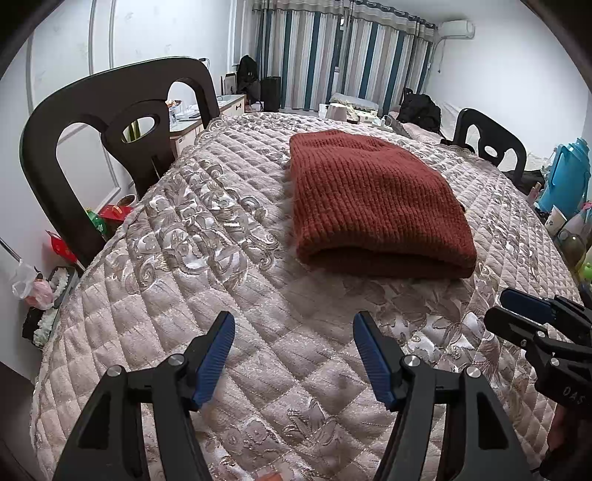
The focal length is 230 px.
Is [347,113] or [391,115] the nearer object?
[347,113]

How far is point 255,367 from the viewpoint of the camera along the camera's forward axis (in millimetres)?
121

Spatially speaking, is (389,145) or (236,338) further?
(389,145)

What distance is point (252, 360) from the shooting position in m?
0.124

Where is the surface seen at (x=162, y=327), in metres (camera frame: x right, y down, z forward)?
(-0.087, 0.049, 0.130)

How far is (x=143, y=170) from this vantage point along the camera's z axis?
27.9 centimetres

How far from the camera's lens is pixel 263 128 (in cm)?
40.8

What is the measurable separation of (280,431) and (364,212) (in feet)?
0.473

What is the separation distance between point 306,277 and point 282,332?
4.8cm

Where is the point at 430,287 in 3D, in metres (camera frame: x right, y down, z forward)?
(0.120, 0.029, 0.170)

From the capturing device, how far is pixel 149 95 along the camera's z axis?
23.9 cm

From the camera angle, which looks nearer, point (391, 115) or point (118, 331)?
point (118, 331)

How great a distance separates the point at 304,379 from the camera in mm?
119

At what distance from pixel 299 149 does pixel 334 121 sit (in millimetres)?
360

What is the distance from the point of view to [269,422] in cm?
9.9

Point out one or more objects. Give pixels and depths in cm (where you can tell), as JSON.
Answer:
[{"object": "blue thermos", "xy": [565, 177]}, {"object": "quilted beige tablecloth", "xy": [207, 258], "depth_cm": 17.3}, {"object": "rust-red knitted sweater", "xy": [374, 199], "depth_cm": 15.4}, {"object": "white jug", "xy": [337, 111], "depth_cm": 112.1}]

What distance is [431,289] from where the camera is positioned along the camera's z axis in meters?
0.169

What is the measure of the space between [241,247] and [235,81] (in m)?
3.660
